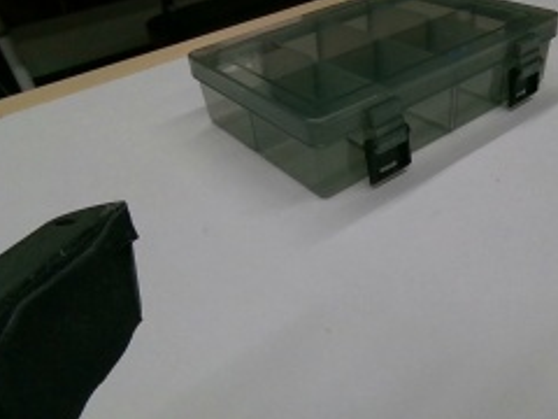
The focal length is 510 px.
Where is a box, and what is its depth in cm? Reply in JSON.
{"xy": [291, 105], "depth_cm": 24.7}
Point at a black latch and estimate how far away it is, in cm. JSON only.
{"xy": [387, 133], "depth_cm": 25.1}
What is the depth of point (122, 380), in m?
0.181
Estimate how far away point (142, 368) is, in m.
0.185
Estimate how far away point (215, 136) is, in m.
0.320
